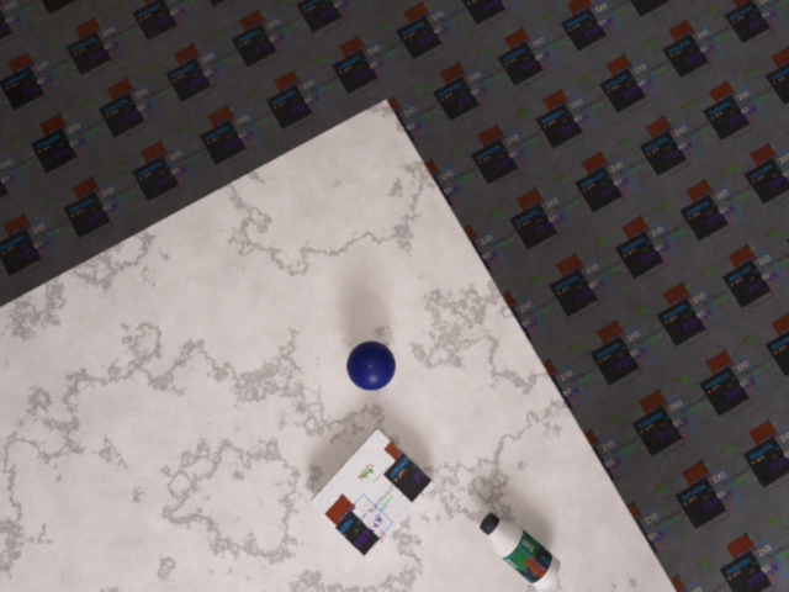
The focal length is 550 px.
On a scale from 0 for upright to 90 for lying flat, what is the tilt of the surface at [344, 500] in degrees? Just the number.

90

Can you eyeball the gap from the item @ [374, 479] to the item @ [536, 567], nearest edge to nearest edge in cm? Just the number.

9.4

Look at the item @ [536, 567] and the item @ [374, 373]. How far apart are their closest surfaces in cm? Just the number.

24.6

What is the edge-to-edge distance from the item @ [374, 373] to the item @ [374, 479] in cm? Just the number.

5.6

